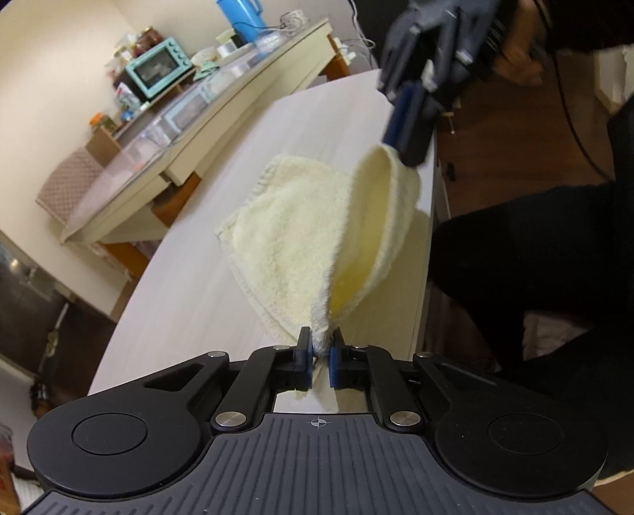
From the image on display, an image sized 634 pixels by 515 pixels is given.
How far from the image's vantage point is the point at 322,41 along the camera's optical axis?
82.6cm

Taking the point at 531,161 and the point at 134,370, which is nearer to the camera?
the point at 134,370

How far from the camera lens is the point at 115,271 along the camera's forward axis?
1.587 m

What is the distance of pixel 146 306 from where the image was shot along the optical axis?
0.335m

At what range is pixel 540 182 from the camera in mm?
881

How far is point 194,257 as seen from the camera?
0.344 meters

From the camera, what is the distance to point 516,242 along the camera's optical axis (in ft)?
1.028

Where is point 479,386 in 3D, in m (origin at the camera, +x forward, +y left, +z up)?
(0.070, -0.046, -0.036)

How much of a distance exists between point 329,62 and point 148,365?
1127 millimetres

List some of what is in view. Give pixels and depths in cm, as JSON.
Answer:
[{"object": "white table", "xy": [190, 300], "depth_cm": 29.6}, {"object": "teal oven", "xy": [158, 71], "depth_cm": 139.8}, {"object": "pale yellow towel", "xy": [293, 221], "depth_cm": 27.3}, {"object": "chair", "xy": [69, 182], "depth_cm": 115.8}]

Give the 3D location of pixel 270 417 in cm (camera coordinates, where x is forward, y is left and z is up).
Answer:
(6.0, 1.0, -3.5)

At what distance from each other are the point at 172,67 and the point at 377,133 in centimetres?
190.0

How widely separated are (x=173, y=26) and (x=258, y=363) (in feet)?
7.179

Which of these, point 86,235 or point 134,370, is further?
point 86,235

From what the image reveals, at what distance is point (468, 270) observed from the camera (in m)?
0.365

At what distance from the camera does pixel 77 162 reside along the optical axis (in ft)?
3.922

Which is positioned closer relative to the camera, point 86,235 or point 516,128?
point 86,235

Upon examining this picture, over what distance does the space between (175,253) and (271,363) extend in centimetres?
33.2
